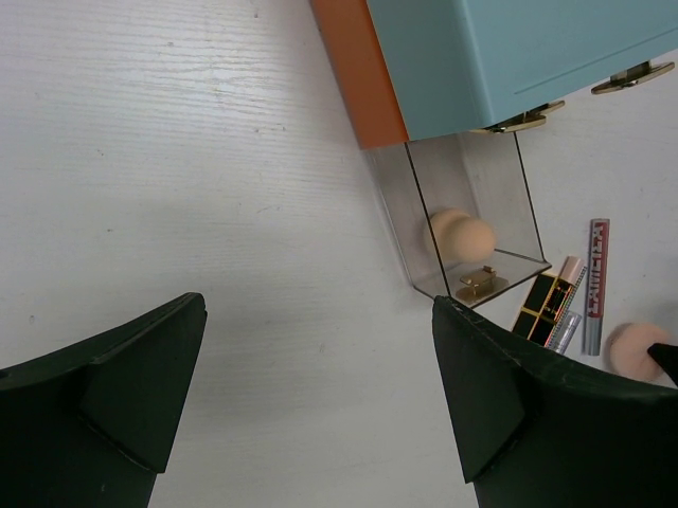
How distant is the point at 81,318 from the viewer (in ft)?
0.895

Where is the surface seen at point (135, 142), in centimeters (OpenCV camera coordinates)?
(-12.5, -7.4, 26.4)

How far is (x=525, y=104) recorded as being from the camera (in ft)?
0.564

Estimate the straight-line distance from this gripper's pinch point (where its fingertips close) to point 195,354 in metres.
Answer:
0.044

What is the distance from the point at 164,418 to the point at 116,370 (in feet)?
0.110

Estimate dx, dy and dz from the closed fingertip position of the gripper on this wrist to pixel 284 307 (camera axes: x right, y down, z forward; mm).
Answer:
(-29, 20, 162)

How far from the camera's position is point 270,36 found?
275mm

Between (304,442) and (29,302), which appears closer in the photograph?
(29,302)

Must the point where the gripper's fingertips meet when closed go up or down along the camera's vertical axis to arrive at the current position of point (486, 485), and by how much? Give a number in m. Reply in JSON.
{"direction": "down", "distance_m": 0.037}

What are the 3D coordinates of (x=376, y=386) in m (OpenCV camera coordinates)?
(0.038, 0.107, 0.346)

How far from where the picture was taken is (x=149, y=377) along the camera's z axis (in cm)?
10.7

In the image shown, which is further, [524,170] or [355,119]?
[524,170]

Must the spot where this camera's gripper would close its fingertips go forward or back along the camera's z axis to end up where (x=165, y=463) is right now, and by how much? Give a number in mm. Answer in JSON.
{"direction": "back", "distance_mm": 33}

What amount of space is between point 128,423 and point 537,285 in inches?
14.20

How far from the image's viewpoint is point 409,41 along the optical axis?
192 millimetres

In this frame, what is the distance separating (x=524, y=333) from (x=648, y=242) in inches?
6.67

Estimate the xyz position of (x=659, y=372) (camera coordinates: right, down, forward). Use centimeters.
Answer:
(32.7, 11.4, 40.9)

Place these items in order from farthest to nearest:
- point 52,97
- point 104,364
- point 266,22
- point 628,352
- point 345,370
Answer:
1. point 628,352
2. point 345,370
3. point 266,22
4. point 52,97
5. point 104,364

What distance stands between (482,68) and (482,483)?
146 millimetres

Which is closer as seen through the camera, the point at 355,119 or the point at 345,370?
the point at 355,119

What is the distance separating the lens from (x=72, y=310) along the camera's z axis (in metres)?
0.270

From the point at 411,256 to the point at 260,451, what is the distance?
19.5 cm

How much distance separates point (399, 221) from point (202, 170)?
150mm

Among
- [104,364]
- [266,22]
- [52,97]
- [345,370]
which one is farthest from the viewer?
[345,370]

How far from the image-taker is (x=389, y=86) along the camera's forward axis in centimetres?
22.7

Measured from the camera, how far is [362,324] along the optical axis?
332mm

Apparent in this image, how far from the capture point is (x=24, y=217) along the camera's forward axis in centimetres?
25.4
